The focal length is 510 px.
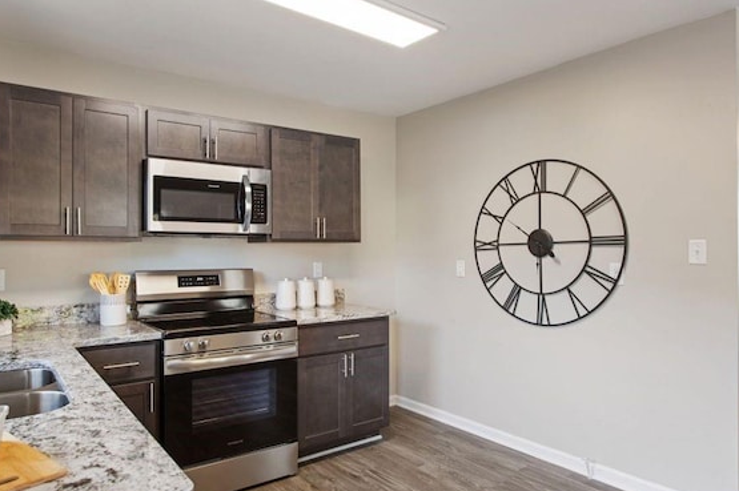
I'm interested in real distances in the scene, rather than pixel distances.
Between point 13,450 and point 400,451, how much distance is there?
2655 millimetres

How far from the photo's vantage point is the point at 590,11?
97.4 inches

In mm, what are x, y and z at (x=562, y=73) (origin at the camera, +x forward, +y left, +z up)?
(3165, -1189, 1061)

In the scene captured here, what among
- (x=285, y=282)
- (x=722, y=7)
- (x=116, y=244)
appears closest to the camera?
(x=722, y=7)

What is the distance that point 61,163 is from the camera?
2542 mm

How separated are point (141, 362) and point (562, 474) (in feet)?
8.04

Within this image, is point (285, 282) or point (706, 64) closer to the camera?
point (706, 64)

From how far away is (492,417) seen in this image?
3.57 metres

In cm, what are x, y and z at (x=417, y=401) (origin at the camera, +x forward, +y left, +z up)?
(413, -39, -126)

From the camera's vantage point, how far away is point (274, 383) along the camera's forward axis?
290 centimetres

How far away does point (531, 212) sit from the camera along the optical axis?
331cm

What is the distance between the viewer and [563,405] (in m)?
3.15

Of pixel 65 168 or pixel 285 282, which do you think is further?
pixel 285 282

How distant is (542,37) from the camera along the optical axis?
277 cm

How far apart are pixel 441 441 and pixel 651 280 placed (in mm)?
1717

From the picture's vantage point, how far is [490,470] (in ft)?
10.1

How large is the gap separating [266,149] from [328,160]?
46 centimetres

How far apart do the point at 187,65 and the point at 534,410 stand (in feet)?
10.1

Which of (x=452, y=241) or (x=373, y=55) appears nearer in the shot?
(x=373, y=55)

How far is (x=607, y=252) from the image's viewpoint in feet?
9.63

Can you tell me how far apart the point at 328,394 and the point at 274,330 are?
1.93 feet

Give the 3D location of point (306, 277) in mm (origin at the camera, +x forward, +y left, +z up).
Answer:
(3843, 479, -243)

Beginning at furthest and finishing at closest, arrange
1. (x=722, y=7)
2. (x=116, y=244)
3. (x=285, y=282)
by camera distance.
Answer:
1. (x=285, y=282)
2. (x=116, y=244)
3. (x=722, y=7)
